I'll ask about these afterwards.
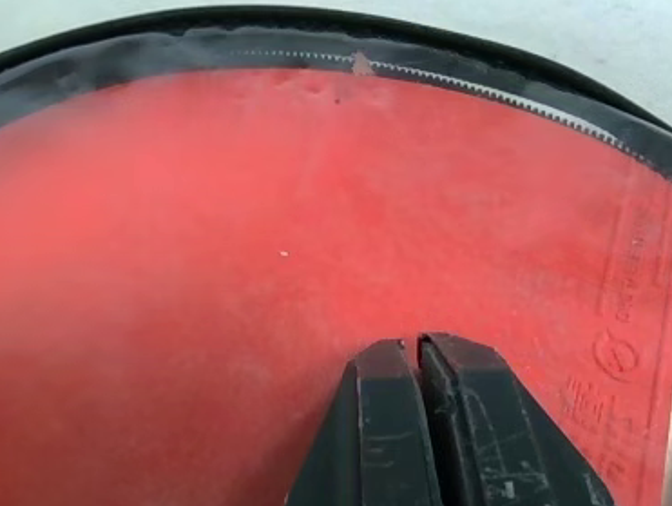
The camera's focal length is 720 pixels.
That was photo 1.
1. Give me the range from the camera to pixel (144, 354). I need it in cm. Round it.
11 cm.
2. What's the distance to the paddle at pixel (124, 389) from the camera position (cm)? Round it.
11 cm.
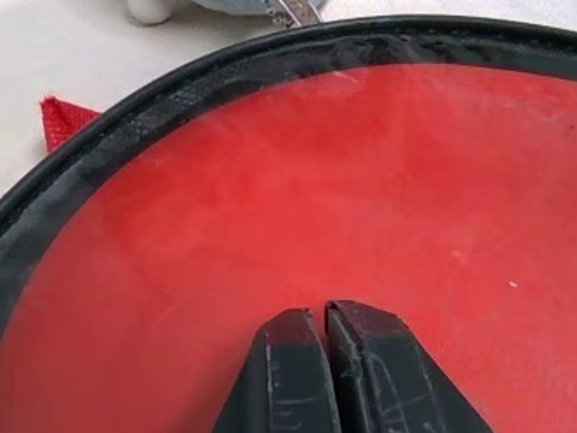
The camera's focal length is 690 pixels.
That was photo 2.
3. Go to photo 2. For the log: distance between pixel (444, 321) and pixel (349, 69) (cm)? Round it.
6 cm.
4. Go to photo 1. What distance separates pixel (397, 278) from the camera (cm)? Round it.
12 cm.
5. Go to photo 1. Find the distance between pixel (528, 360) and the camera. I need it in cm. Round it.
11 cm.
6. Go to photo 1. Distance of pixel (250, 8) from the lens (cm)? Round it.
16 cm.
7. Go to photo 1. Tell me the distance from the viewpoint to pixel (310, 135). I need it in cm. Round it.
13 cm.
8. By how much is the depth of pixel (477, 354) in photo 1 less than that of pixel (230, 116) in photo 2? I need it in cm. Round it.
5 cm.
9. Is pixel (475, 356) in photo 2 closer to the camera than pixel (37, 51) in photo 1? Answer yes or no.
Yes.
